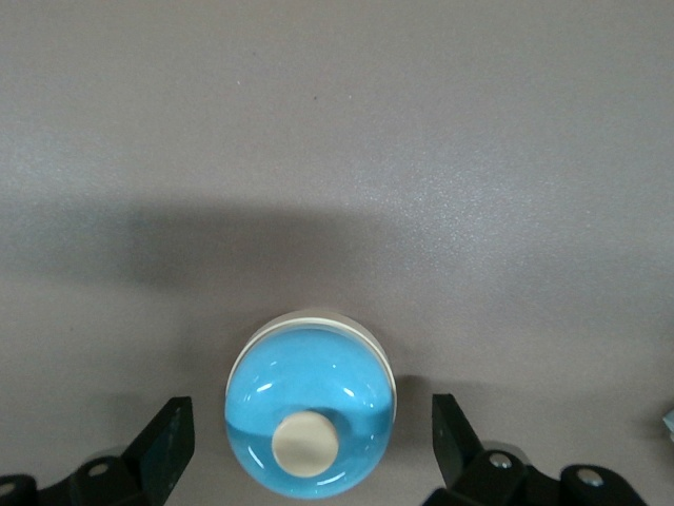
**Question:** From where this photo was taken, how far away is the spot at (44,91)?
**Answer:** Roughly 0.150 meters.

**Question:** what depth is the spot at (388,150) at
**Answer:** Roughly 0.154 meters.

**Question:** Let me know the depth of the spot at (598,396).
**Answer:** Roughly 0.161 meters.

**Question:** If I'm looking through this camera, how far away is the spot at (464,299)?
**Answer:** Roughly 0.158 meters.

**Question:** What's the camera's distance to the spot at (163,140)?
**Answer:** Roughly 0.152 meters.

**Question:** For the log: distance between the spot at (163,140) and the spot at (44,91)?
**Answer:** Roughly 0.047 meters.

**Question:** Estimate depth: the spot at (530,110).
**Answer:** Roughly 0.153 meters.

